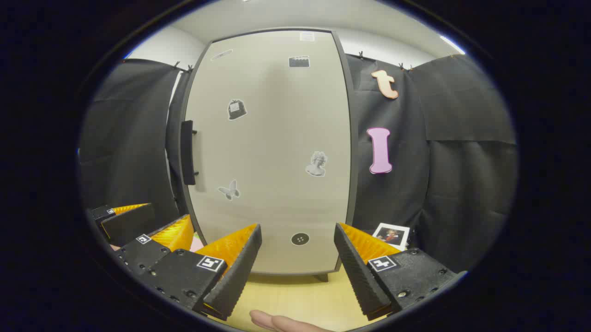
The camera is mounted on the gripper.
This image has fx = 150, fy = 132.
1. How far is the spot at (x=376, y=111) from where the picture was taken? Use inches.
Somewhere near 30.3 inches.
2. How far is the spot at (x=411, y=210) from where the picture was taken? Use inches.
Somewhere near 32.6 inches.
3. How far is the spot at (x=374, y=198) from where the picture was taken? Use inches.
Somewhere near 36.5 inches.
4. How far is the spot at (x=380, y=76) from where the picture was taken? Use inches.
Somewhere near 27.3 inches.
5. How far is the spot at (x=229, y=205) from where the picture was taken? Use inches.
Somewhere near 10.9 inches.
